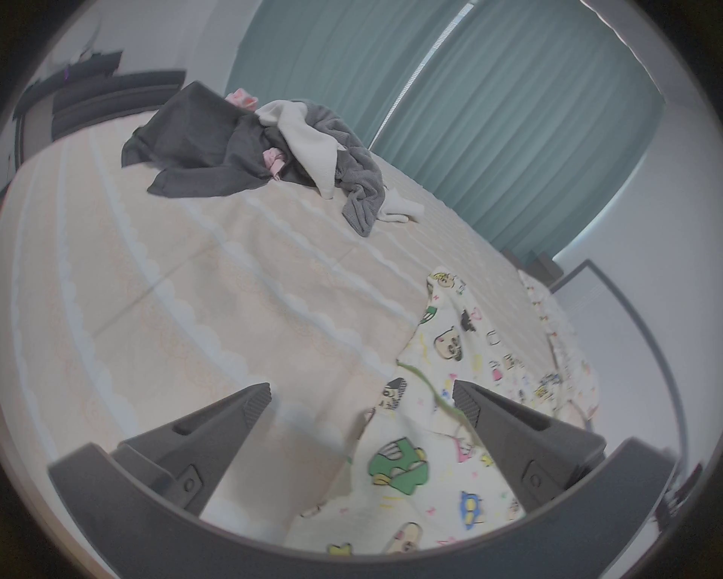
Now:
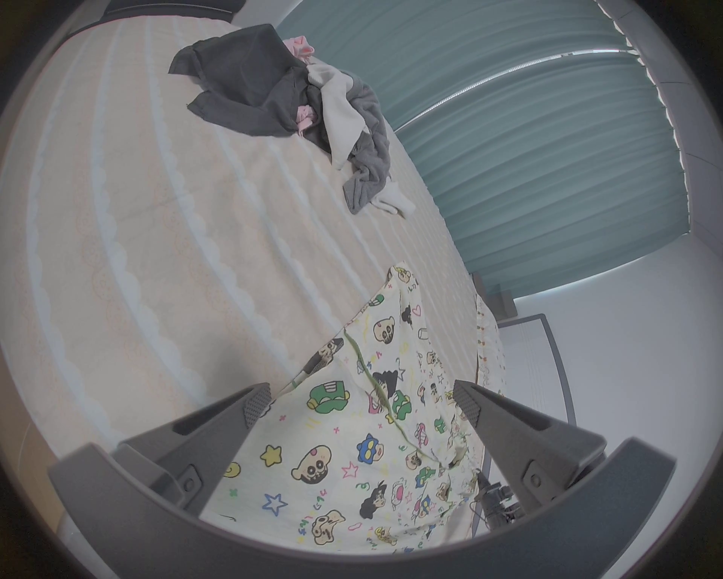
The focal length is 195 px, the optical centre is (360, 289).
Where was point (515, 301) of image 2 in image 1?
[555, 259]
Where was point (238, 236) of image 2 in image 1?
[235, 310]
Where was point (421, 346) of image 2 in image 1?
[495, 353]
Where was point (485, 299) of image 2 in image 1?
[527, 270]
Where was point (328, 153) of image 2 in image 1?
[312, 186]
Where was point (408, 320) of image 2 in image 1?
[470, 328]
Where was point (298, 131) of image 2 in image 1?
[273, 176]
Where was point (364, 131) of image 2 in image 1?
[339, 150]
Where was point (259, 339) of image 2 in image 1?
[300, 432]
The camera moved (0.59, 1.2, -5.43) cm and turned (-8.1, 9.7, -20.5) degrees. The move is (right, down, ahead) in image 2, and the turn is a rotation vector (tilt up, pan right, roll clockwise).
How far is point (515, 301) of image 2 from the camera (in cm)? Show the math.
Same point in image 1: (555, 259)
Lens distortion: too large to triangulate
Estimated depth ≈ 139.8 cm
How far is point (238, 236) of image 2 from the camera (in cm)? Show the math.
Same point in image 1: (235, 310)
Lens distortion: too large to triangulate
Estimated depth ≈ 17.3 cm
